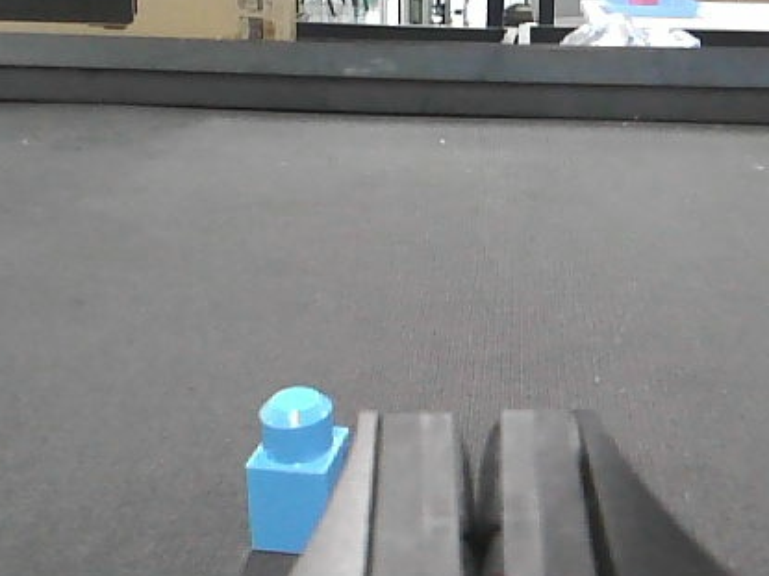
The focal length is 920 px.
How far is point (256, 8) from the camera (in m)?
1.090
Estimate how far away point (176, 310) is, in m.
0.547
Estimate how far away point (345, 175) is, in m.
0.806
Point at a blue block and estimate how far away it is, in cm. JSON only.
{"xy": [295, 471], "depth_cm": 33.2}
